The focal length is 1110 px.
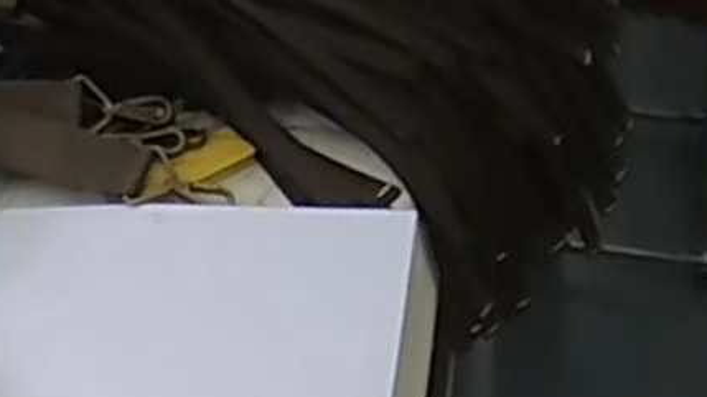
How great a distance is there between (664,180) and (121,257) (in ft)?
4.392

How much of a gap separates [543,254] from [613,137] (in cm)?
11.6

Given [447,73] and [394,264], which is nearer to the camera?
[394,264]

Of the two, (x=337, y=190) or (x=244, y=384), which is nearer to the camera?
(x=244, y=384)

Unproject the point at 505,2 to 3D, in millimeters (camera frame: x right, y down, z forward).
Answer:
(98, -127, 722)

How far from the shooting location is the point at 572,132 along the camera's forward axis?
772 mm

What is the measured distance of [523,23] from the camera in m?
0.735

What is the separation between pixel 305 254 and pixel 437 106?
153mm

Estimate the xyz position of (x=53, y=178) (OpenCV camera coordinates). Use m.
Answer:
(-0.183, -0.012, 0.670)

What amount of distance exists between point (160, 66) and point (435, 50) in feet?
0.581

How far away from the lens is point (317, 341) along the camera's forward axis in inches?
21.76

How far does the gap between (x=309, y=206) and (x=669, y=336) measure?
1159mm

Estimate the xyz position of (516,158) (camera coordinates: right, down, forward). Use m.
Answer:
(0.108, -0.026, 0.742)

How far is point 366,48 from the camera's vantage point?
2.242 feet

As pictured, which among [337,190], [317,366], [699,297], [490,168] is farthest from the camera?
[699,297]

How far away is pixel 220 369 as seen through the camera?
555 millimetres

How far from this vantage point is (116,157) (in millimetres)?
657

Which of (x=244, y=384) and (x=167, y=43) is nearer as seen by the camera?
(x=244, y=384)

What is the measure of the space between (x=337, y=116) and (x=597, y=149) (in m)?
0.221

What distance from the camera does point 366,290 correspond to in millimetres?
569

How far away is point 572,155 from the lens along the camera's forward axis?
2.567 feet

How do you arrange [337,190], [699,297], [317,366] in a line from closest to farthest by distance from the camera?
1. [317,366]
2. [337,190]
3. [699,297]

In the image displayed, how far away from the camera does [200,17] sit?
27.11 inches
